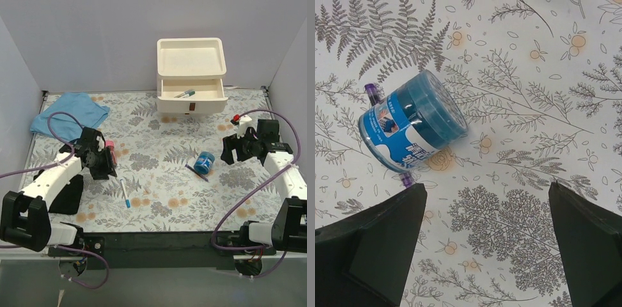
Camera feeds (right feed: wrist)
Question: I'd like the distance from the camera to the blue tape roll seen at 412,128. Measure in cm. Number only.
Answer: 19.9

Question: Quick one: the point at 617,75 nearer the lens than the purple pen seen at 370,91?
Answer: Yes.

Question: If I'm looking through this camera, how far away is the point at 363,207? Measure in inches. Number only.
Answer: 11.2

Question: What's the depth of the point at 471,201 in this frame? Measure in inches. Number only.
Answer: 10.3

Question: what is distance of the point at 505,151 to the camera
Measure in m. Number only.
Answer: 0.250

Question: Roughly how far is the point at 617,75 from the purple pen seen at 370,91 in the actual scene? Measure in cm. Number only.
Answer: 24.3

